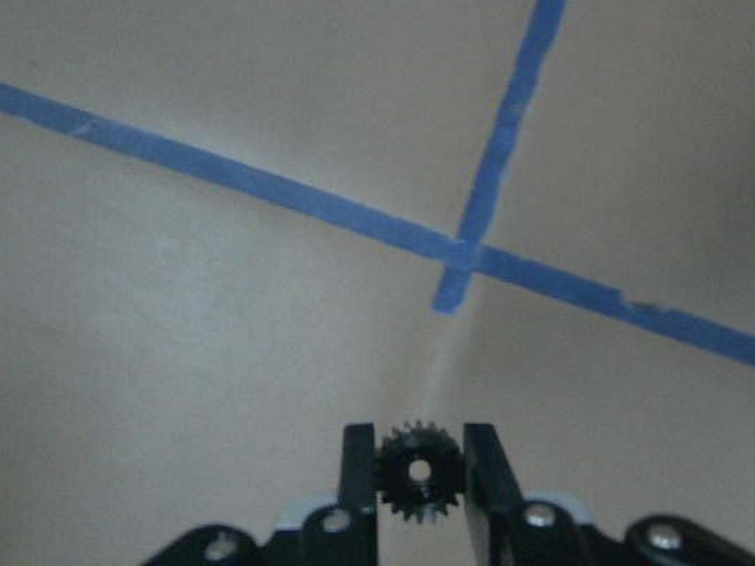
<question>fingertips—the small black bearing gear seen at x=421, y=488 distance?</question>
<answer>0.006 meters</answer>
